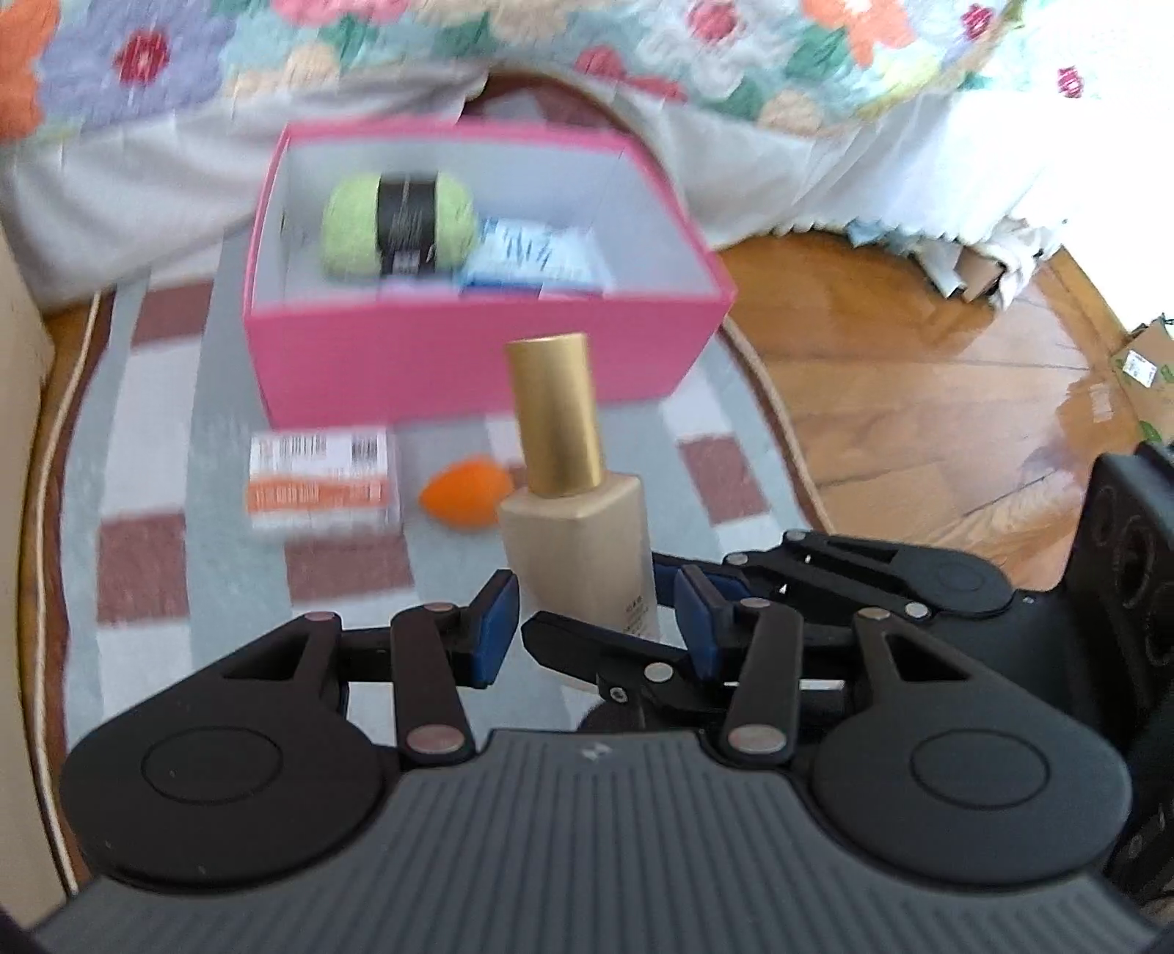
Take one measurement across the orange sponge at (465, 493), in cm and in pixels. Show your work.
Real size ≈ 4.5 cm
Edges: (448, 525), (485, 457)
Size in pixels = √((485 - 448)² + (525 - 457)²) = 77 px
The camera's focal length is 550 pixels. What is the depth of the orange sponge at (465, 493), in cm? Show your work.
Depth = focal length × real size / size in pixels = 550 × 4.5 / 77 = 32.1 cm
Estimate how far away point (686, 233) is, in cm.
36.6
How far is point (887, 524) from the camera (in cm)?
43.4
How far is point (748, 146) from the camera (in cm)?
44.9
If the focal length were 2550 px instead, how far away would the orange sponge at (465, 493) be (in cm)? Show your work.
Depth = focal length × real size / size in pixels = 2550 × 4.5 / 77 = 149.0 cm
